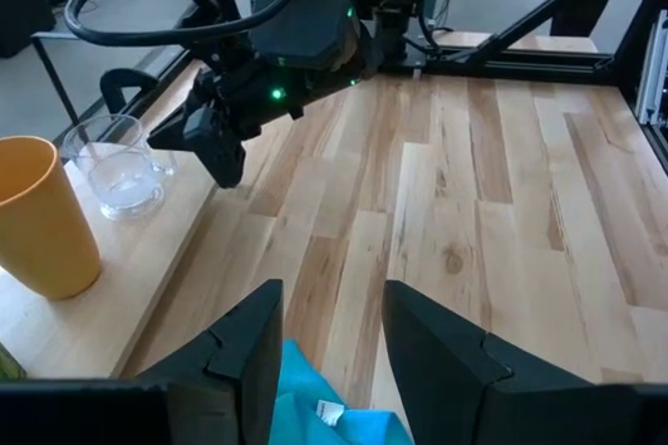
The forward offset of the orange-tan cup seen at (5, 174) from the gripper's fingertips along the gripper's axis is 21.6 centimetres.
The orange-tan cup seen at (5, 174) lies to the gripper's left.
